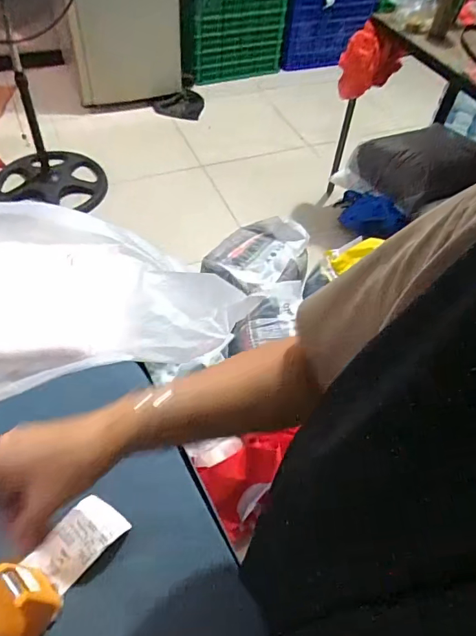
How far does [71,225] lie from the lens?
2.651 feet

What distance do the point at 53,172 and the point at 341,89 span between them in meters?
1.33

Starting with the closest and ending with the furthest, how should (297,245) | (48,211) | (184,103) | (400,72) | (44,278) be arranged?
(44,278), (48,211), (297,245), (400,72), (184,103)

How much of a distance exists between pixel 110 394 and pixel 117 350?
7.3cm

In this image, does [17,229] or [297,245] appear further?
[297,245]

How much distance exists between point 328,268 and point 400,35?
2.703 ft

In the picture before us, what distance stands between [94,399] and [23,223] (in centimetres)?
35.6

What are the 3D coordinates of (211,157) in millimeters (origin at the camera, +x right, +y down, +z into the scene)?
(-135, -826, 2360)

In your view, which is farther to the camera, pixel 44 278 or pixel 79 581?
pixel 44 278

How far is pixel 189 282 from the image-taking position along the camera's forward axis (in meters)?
0.71

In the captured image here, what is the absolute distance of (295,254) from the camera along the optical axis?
143.6cm

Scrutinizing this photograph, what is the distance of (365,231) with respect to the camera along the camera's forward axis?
6.688 feet

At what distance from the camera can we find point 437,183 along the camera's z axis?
1.88 meters

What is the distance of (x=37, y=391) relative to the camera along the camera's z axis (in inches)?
24.28

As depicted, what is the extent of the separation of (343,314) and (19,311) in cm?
54.4

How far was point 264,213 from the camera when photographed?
271.0 centimetres

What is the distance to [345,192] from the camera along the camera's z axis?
2.03 m

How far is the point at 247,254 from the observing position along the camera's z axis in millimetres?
1418

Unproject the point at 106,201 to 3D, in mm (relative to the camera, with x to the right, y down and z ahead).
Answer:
(-621, -547, 2164)

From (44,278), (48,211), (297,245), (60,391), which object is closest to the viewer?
(60,391)

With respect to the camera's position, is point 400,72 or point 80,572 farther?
point 400,72

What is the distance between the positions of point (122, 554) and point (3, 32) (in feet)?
6.85

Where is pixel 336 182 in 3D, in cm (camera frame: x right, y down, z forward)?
(44.0, -60.4, 204.6)
